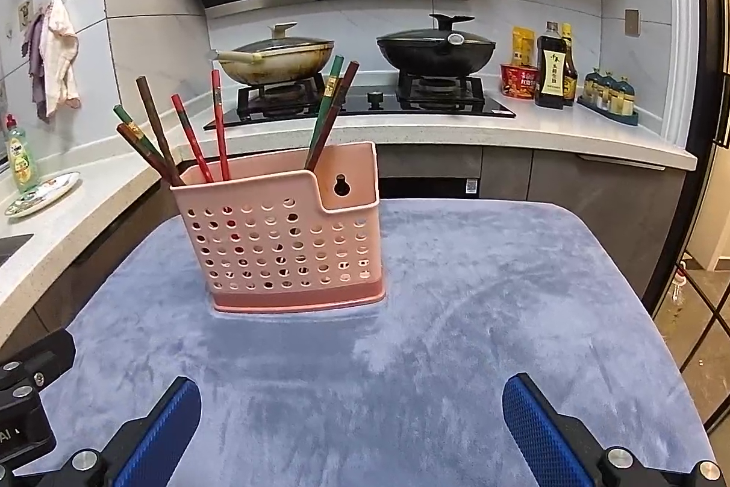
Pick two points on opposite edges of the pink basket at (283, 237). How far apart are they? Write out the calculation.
Physical size: about 15.9 cm
Opposite edges: (270, 152), (290, 311)
Size in pixels = sqrt((290 - 270)^2 + (311 - 152)^2) = 160 px
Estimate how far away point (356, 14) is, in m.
1.030
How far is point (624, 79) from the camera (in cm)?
80.4
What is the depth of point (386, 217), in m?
0.512
